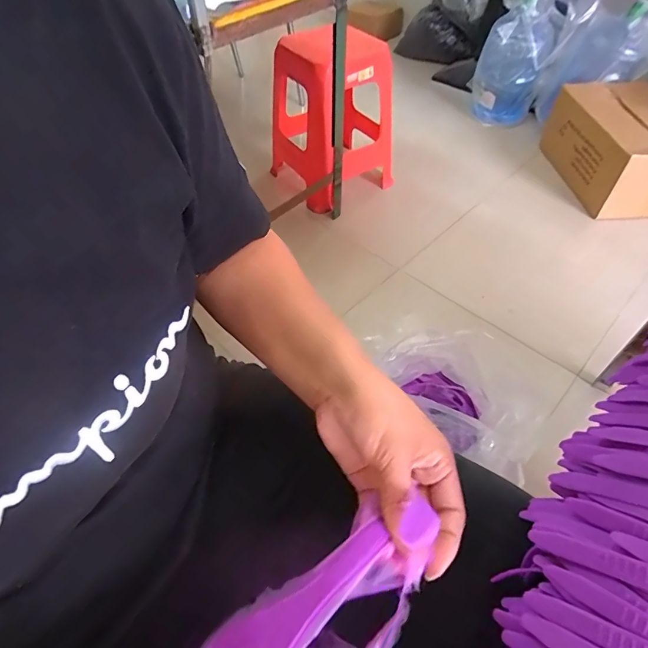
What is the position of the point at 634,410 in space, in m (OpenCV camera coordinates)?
(0.204, 0.057, 0.283)

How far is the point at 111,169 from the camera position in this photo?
0.20 metres

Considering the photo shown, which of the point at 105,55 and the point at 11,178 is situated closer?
the point at 11,178

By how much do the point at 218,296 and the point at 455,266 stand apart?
1.84m

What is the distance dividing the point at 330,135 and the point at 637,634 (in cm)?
156.5

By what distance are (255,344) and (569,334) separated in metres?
1.27

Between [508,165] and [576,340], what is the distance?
1.25 meters

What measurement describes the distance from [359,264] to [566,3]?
1732 mm

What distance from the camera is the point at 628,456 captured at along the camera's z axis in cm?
25.3

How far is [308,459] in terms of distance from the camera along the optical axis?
0.49m

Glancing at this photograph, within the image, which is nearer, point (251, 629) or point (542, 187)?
point (251, 629)

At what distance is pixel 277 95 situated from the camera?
1690 millimetres

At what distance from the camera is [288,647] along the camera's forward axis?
0.676ft

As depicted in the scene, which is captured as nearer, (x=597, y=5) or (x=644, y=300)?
(x=644, y=300)

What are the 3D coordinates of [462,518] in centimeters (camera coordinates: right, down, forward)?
(8.7, 12.2, 27.1)

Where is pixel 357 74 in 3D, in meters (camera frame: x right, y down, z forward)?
(0.116, -0.868, 1.497)

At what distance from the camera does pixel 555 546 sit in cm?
24.1

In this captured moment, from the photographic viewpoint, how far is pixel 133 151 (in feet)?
0.68

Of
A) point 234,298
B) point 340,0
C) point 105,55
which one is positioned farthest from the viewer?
point 340,0

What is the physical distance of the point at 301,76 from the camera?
1508 millimetres

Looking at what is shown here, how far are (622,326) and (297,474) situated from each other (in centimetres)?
106.3

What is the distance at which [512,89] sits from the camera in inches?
89.38

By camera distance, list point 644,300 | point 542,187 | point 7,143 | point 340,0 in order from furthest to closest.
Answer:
point 542,187 → point 340,0 → point 644,300 → point 7,143
